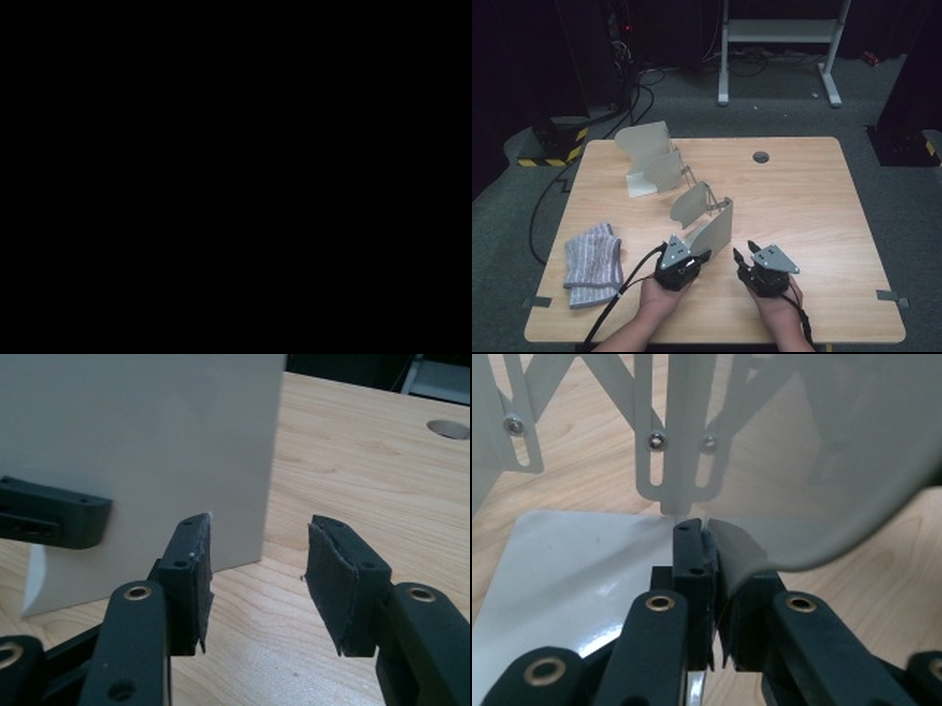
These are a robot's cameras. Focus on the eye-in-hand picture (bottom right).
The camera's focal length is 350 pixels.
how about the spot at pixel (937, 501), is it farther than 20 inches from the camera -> No
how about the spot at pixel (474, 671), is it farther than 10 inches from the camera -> No
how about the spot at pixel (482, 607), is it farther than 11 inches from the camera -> No
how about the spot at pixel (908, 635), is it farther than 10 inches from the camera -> No
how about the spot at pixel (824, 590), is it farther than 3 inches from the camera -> Yes
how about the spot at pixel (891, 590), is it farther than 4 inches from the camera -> Yes
